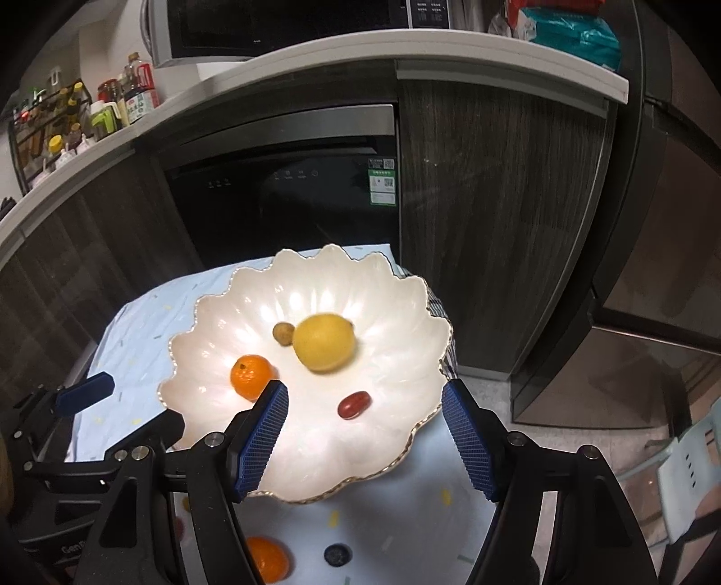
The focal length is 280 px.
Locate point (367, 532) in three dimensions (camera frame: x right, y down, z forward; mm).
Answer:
(2, 181, 173)

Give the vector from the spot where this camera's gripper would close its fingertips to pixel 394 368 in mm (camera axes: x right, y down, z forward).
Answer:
(29, 21, 142)

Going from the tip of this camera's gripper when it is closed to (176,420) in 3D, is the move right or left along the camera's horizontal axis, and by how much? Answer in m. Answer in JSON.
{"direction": "left", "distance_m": 0.101}

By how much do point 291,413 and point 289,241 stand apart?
1.370 ft

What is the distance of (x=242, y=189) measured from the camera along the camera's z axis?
499 mm

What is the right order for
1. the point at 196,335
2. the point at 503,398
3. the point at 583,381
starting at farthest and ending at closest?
the point at 503,398 → the point at 583,381 → the point at 196,335

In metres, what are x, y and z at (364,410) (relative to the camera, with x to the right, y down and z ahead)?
(-0.001, 0.093, 0.248)

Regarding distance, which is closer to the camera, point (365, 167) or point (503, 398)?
point (365, 167)

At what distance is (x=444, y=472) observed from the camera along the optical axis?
202mm

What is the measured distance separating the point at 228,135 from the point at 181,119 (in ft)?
0.49

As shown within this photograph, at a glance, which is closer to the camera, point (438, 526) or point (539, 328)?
point (438, 526)

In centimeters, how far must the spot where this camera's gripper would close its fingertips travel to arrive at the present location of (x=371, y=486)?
13.5

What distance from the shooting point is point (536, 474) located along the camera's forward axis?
2.19 inches

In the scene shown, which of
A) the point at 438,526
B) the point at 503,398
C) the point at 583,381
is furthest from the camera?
the point at 503,398

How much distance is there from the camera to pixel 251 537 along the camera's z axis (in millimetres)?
169

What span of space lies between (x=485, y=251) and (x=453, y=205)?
10.4cm

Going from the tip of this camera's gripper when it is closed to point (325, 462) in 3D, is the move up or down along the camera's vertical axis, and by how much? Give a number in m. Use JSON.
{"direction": "down", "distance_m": 0.094}

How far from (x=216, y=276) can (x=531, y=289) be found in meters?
0.58

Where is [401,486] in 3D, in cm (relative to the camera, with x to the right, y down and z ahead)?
(3.1, 14.9, 20.0)

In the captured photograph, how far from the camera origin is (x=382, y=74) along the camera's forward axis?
0.923 feet

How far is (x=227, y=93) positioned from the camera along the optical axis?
0.34 m

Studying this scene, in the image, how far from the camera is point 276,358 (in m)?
0.30

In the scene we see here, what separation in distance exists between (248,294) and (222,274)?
0.493 feet

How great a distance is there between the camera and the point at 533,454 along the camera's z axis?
6.4cm

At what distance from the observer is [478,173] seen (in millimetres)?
355

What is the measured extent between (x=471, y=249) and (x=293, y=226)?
0.35m
